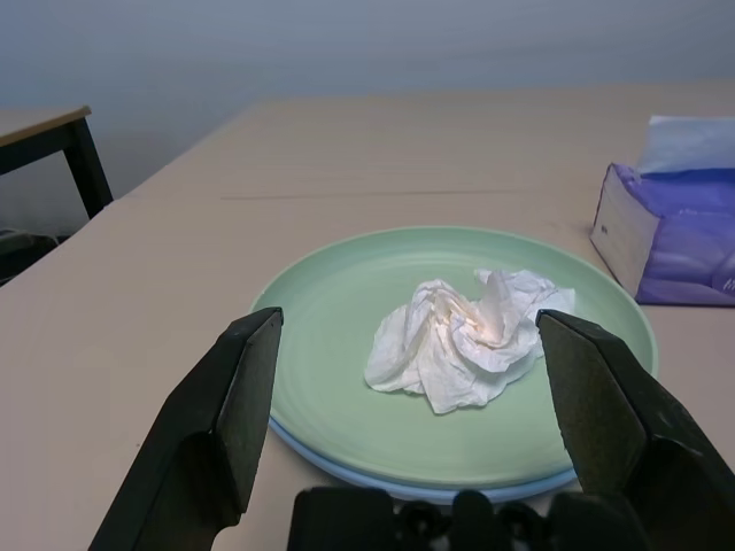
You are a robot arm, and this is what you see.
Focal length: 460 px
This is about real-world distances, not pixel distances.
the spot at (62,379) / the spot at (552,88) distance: 957 millimetres.
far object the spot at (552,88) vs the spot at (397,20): The spot at (397,20).
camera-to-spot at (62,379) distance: 236 millimetres.
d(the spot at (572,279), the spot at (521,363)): 69 millimetres.
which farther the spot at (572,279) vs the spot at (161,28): The spot at (161,28).
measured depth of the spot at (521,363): 200 millimetres.
